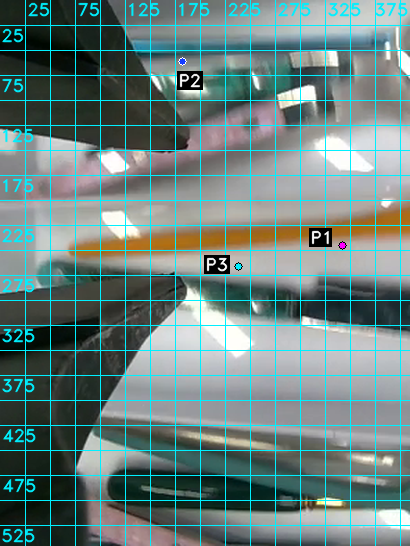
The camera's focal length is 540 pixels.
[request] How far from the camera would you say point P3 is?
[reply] Close to 21.7 cm.
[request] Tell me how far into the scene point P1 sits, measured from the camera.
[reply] Looks like 20.1 cm.
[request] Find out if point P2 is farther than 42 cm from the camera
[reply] no
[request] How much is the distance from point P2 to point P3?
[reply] 8.7 cm or so.
